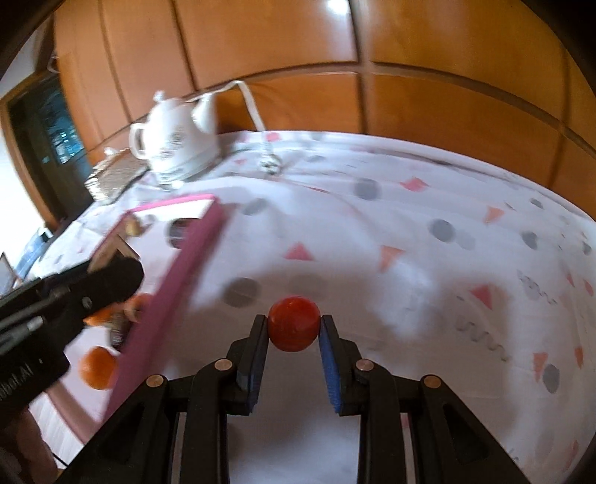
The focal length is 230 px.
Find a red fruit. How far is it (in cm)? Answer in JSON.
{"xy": [294, 323], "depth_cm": 11.1}
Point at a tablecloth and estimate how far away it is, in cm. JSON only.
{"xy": [410, 231], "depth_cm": 21.4}
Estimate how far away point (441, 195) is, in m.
0.213
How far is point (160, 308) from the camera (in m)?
0.169
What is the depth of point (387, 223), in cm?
22.4
